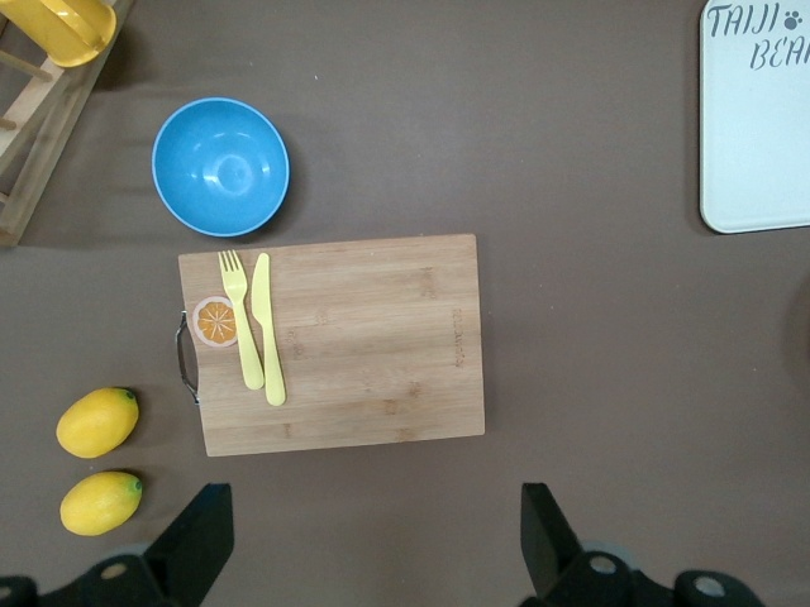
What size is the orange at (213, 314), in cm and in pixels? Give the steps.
Real size: about 5.5 cm
Endpoints: (213, 296), (213, 345)
Apparent size = 345 - 296 = 49 px
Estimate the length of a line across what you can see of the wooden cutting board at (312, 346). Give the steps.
Real size: about 32.0 cm
Endpoints: (197, 355), (479, 334)
Apparent size = sqrt((479 - 197)^2 + (355 - 334)^2) = 283 px
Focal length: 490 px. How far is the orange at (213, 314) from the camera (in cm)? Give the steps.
Distance from the camera = focal length * real size / apparent size = 490 * 5.5 / 49 = 55.0 cm
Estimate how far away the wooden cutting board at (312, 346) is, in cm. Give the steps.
Distance from the camera = focal length * real size / apparent size = 490 * 32.0 / 283 = 55.4 cm
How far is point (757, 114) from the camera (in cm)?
55.3
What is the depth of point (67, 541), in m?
0.59
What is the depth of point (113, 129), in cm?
52.6
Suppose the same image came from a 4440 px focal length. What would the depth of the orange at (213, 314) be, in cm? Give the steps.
Distance from the camera = focal length * real size / apparent size = 4440 * 5.5 / 49 = 498.4 cm
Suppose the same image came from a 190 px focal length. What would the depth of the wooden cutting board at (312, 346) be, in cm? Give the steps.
Distance from the camera = focal length * real size / apparent size = 190 * 32.0 / 283 = 21.5 cm
